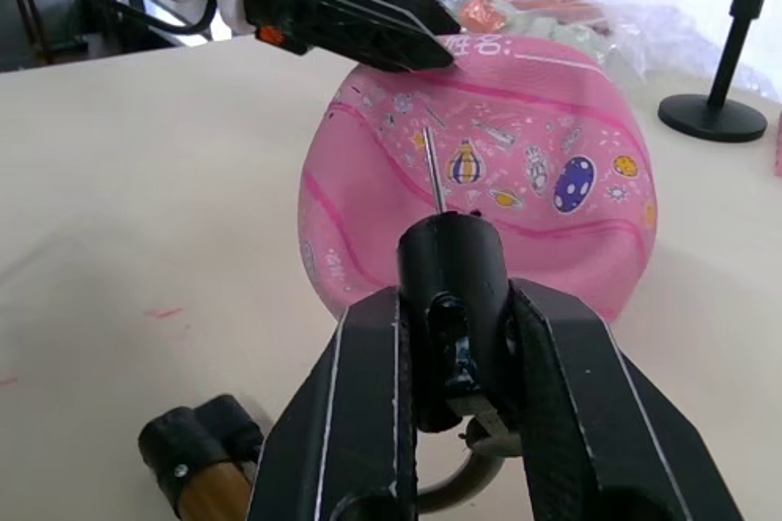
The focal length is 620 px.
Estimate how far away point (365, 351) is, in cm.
7.5
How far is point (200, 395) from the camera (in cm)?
30.8
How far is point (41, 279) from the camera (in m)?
0.380
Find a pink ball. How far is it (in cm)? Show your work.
Position in the image: (537, 134)
Edges: (303, 172), (652, 180)
Size in pixels = √((652 - 303)² + (180 - 172)²) = 349 px
Real size ≈ 15.5 cm
Depth = focal length · real size / size in pixels = 620 · 15.5 / 349 = 27.5 cm
